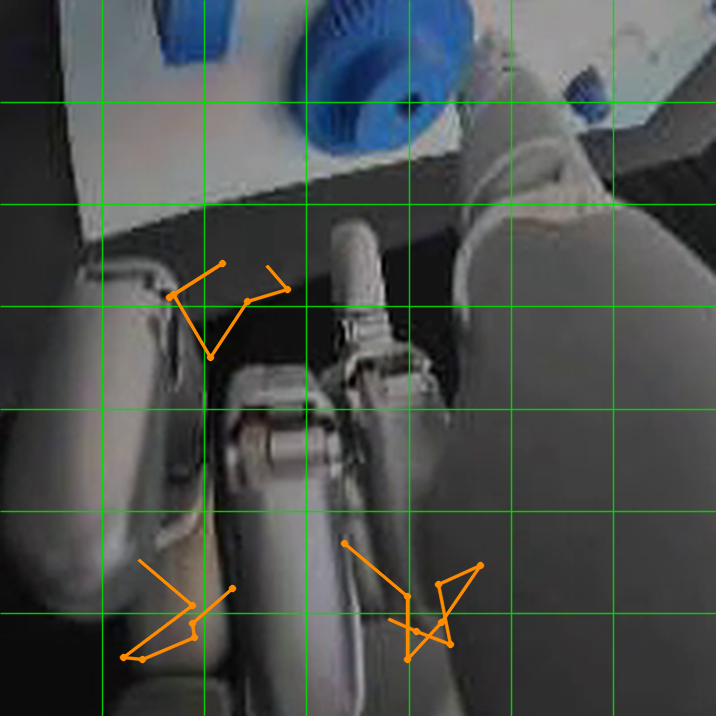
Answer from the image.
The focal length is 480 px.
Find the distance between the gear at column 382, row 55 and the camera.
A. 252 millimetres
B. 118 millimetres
B. 118 millimetres
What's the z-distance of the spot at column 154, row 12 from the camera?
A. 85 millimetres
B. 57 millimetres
A. 85 millimetres
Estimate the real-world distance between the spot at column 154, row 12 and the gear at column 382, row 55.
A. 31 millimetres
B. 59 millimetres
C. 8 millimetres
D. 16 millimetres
B. 59 millimetres
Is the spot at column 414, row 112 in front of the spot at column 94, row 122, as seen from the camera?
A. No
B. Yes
A. No
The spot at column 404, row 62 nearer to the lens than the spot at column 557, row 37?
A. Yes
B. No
A. Yes
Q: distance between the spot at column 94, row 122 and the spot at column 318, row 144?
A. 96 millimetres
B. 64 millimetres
B. 64 millimetres
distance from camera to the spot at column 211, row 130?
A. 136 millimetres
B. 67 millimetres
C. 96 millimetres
A. 136 millimetres
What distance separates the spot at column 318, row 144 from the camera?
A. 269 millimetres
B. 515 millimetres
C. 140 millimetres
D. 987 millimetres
C. 140 millimetres
